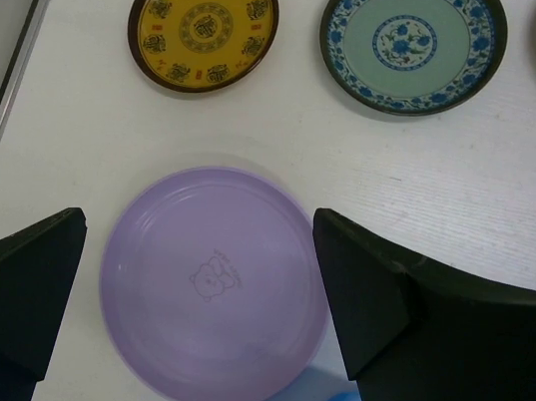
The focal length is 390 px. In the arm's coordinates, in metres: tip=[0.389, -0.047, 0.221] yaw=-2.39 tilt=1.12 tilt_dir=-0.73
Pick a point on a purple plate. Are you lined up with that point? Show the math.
Purple plate: pixel (215, 302)
Going straight down, the gripper lands at: (255, 242)
Error right in the picture ≈ -0.036 m
Error up in the picture ≈ -0.052 m
Picture right, in the arm's axes = (cos(yaw), sin(yaw)) = (cos(-2.39), sin(-2.39)) = (-0.731, -0.683)
Picture up, in the arm's axes = (-sin(yaw), cos(yaw)) = (0.683, -0.731)
Move = error right × picture right + error up × picture up = -0.036 × (-0.731, -0.683) + (-0.052) × (0.683, -0.731) = (-0.009, 0.063) m
Goal = tip + move = (0.389, -0.047) + (-0.009, 0.063) = (0.380, 0.016) m
Distance to move = √((-0.009)² + 0.063²) = 0.064 m
Lined up (within 0.02 m)? 0.064 ≥ 0.02, so no
